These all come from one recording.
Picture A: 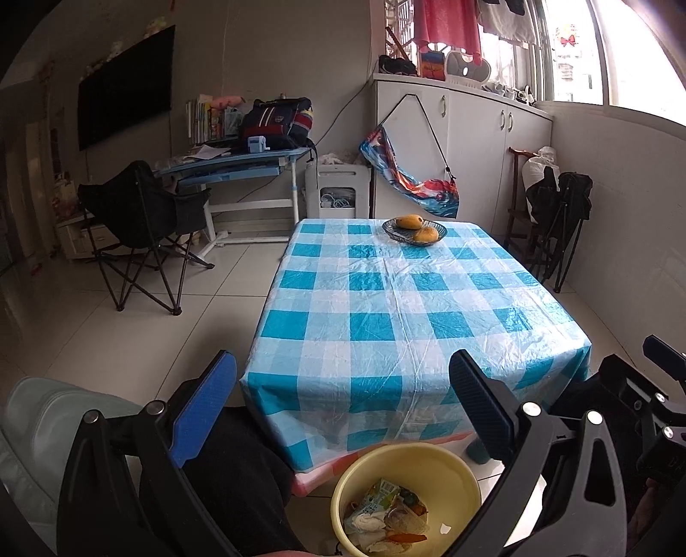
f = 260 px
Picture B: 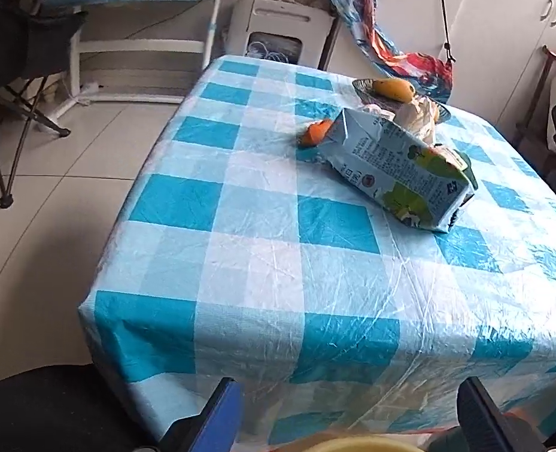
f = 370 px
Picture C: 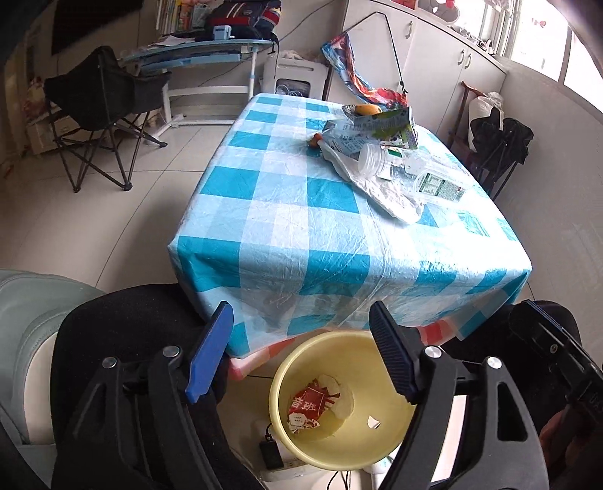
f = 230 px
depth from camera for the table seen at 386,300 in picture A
~0.383 metres
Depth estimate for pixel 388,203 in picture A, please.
~1.430 metres
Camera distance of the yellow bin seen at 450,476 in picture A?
~0.317 metres
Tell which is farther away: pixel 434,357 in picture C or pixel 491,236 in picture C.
pixel 491,236 in picture C
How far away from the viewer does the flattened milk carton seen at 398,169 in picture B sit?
~0.272 metres
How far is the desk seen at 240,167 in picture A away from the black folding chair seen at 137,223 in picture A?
~0.577 metres
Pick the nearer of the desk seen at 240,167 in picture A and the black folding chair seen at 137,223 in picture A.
the black folding chair
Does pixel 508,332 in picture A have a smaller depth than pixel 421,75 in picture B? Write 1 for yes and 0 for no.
1
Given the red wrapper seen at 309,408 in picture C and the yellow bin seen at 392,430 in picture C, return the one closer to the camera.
the yellow bin
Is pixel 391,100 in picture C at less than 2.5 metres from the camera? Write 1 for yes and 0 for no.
1
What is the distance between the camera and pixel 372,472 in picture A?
~0.360 metres
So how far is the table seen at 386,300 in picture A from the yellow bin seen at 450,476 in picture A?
~0.323 metres
